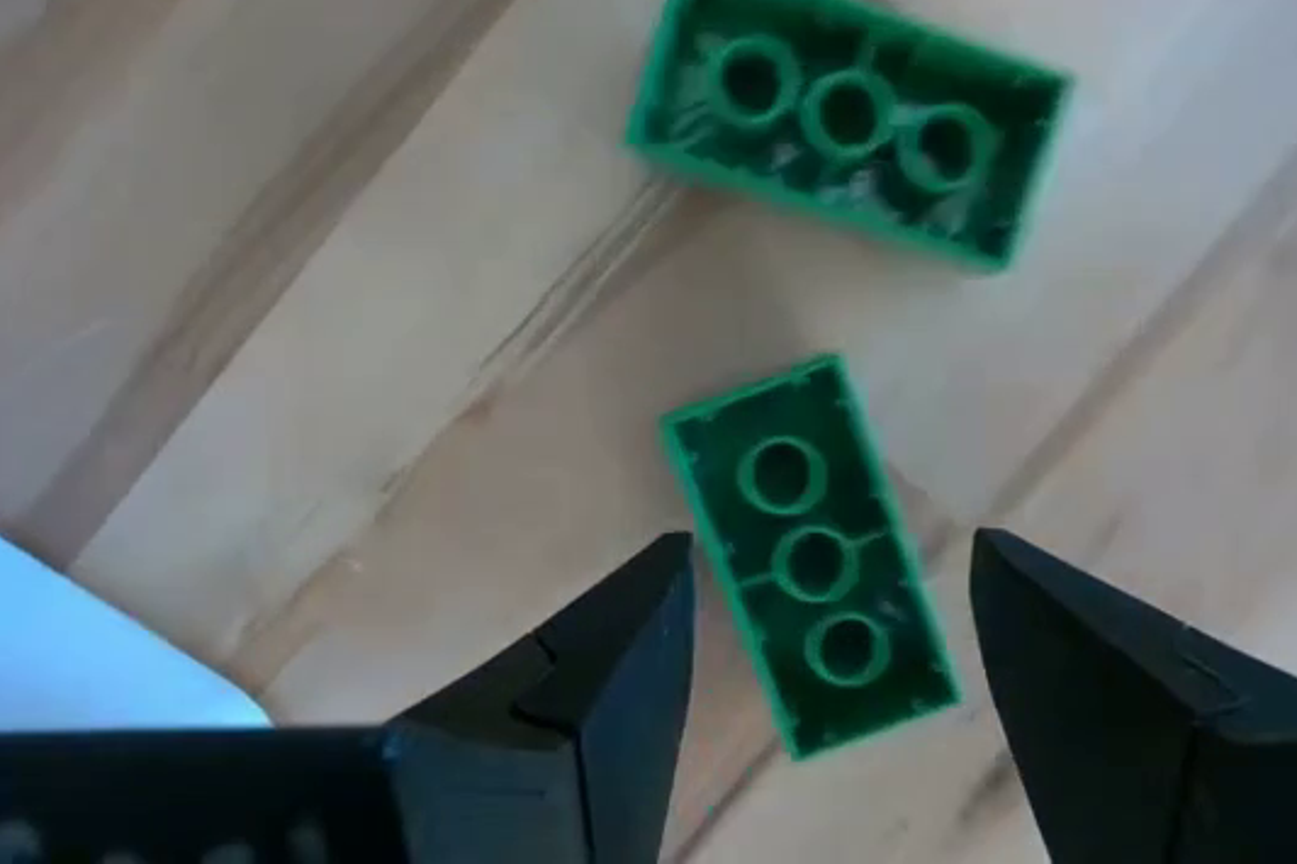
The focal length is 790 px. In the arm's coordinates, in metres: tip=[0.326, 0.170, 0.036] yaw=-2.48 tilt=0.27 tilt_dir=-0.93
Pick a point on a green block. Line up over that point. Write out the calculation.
Green block: pixel (804, 536)
Where the gripper would land: (831, 527)
Gap right in the image ~ -0.005 m
Gap up in the image ~ -0.001 m
Image right, in the arm's axes = (cos(yaw), sin(yaw)) = (cos(-2.48), sin(-2.48)) = (-0.789, -0.614)
Image up, in the arm's axes = (-sin(yaw), cos(yaw)) = (0.614, -0.789)
Move = gap right * image right + gap up * image up = -0.005 * (-0.789, -0.614) + (-0.001) * (0.614, -0.789) = (0.003, 0.004) m
New position = tip + move = (0.326, 0.170) + (0.003, 0.004) = (0.329, 0.174) m
Length of the move = sqrt(0.003**2 + 0.004**2) = 0.005 m
Lined up before the move (within 0.02 m)? 0.005 < 0.02, so yes
